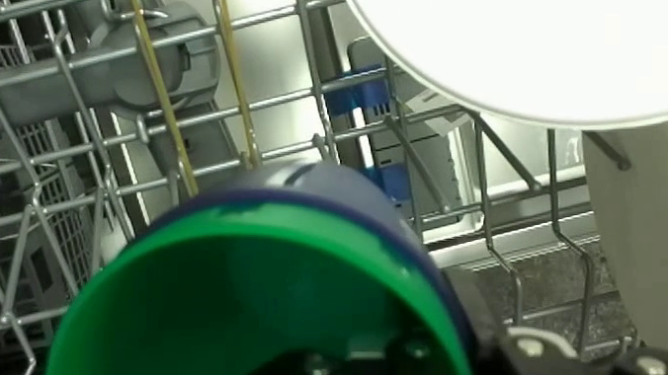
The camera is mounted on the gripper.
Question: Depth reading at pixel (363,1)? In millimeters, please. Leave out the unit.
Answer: 227

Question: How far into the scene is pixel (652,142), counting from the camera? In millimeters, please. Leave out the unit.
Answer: 249

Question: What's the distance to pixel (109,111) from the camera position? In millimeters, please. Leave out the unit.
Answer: 350

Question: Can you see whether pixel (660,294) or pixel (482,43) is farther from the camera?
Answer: pixel (660,294)

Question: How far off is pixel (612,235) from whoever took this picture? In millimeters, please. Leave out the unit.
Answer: 323

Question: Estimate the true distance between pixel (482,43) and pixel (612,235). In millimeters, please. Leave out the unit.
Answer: 137

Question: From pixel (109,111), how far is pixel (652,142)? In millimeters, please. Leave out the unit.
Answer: 239

